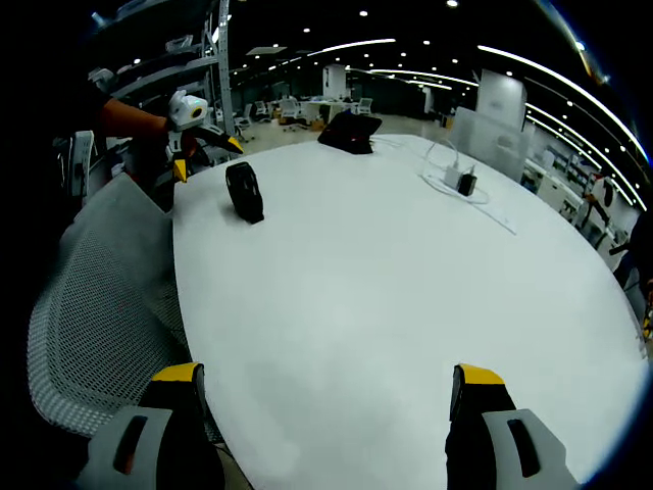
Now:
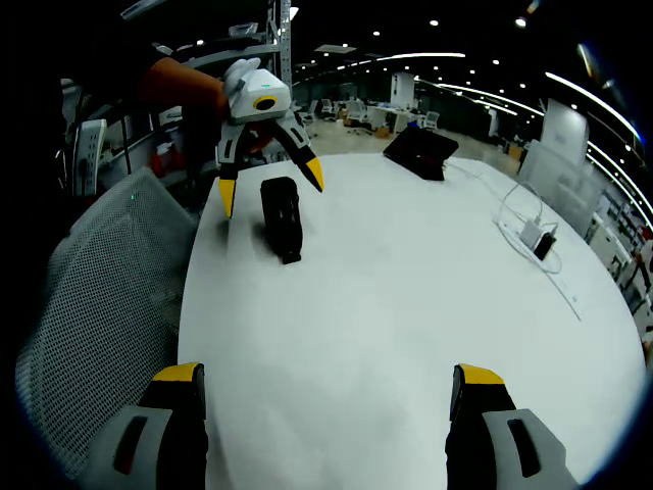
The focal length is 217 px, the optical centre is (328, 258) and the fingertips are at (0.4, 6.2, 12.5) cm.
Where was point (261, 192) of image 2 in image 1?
[227, 175]
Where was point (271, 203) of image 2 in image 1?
[236, 181]
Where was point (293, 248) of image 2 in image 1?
[256, 211]
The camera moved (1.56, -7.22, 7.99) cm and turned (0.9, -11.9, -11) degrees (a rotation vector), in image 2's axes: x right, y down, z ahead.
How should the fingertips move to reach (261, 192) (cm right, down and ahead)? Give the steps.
Same point in image 1: (227, 175)
Lens distortion: too large to triangulate
Depth by eye ≈ 27.4 cm
Right of the camera ≈ -9.0 cm
Down from the camera ≈ -9.0 cm
From the fingertips = (right, down, depth) − fingertips = (-9.0, -9.0, 27.4) − (0.4, 6.2, 12.5) = (-9.4, -15.2, 14.9) cm
Is that point where the fingertips would close? no
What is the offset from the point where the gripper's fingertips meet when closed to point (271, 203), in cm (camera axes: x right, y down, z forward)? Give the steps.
Same point in image 1: (236, 181)
Lens distortion: too large to triangulate
Depth by eye ≈ 26.9 cm
Right of the camera ≈ -7.4 cm
Down from the camera ≈ -7.2 cm
From the fingertips = (right, down, depth) − fingertips = (-7.4, -7.2, 26.9) − (0.4, 6.2, 12.5) = (-7.8, -13.4, 14.4) cm
Is that point where the fingertips would close? no
